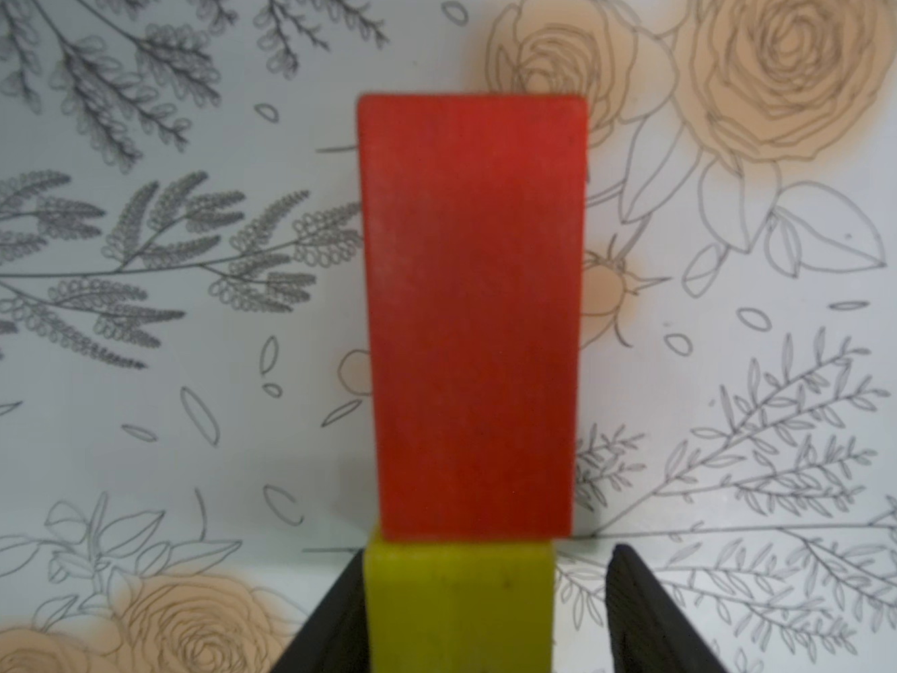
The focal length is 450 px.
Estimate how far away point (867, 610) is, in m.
0.107
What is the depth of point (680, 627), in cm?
6.9
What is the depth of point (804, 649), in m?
0.109
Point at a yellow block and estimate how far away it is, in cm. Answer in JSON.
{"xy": [459, 631], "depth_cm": 7.2}
